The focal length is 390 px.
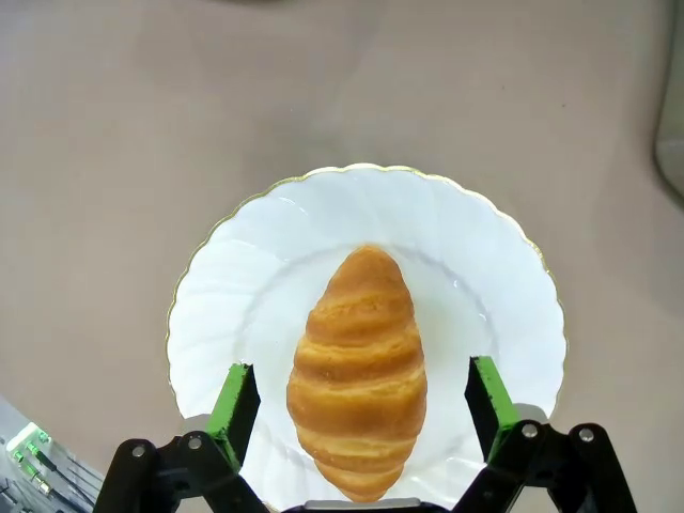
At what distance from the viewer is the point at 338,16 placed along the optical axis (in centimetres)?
17.4

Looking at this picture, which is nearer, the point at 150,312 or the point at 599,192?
the point at 599,192

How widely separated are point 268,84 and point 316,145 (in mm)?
42

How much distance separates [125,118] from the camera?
0.625 ft

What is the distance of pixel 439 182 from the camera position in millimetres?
172

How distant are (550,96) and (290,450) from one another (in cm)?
25.3

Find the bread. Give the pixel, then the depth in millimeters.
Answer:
(358,369), 164 millimeters

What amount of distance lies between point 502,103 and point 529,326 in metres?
0.118

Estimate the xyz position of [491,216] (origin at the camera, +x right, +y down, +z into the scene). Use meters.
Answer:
(0.071, -0.023, 0.174)

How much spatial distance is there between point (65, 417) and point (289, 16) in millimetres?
328

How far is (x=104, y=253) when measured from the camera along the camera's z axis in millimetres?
206

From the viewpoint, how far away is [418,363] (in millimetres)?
173

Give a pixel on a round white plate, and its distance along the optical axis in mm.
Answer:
(258,278), 193 mm

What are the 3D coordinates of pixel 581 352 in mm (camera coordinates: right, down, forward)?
(144, 53, 197)

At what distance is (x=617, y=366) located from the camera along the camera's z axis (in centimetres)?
19.7

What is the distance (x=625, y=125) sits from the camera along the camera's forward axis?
6.77 inches

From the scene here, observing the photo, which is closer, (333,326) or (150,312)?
(333,326)

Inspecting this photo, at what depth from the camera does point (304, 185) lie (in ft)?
0.584
